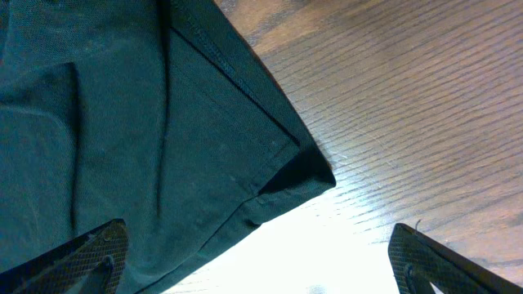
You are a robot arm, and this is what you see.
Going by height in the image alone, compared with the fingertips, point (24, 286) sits lower.
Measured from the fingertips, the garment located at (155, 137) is 4.7 inches away.
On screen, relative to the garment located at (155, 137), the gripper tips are lower.
